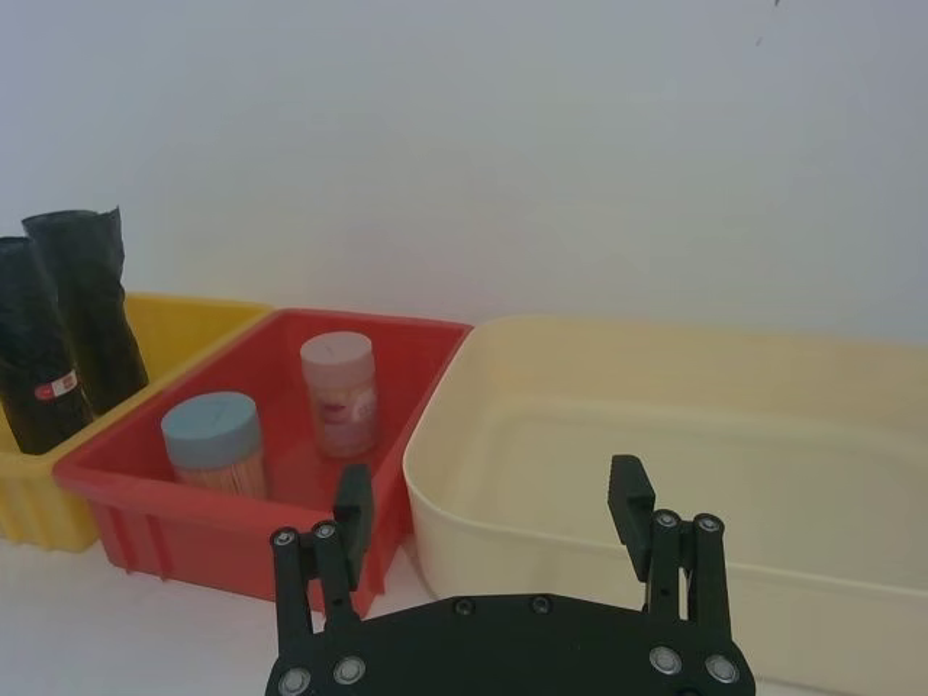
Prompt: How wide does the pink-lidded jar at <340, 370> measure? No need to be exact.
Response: About 4 cm, judging by the image.

